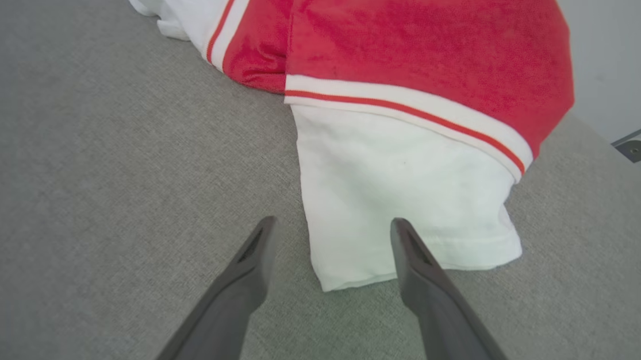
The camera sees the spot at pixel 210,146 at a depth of 18.5 cm.
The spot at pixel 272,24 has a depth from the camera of 18.3 cm.
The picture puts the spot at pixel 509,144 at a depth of 14.9 cm.
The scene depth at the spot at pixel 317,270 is 16.4 cm.
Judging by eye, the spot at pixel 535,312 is 18.2 cm from the camera.
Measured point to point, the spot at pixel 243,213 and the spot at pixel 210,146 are 4.9 cm apart.
